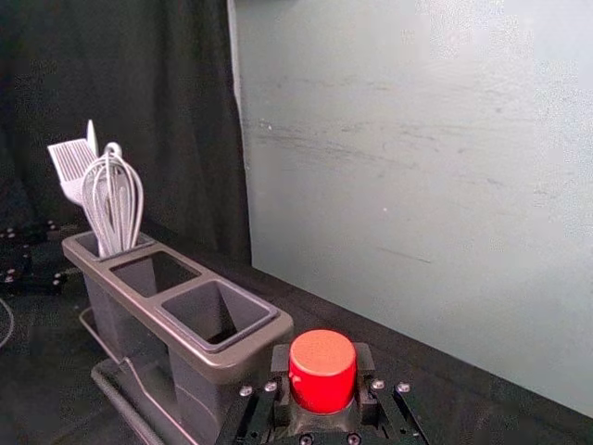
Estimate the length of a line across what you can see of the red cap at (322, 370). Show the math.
Real span ≈ 3.2 cm
Endpoints: (322, 329), (322, 414)
Span in the image = 414 - 329 = 85 px
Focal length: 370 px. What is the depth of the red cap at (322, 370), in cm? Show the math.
Distance from the camera = focal length · real span / span in the image = 370 · 3.2 / 85 = 13.9 cm
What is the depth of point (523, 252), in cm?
61.3
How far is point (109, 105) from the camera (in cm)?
80.3
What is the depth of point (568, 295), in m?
0.59
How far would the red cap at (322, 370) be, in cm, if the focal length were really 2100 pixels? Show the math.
Distance from the camera = focal length · real span / span in the image = 2100 · 3.2 / 85 = 79.1 cm
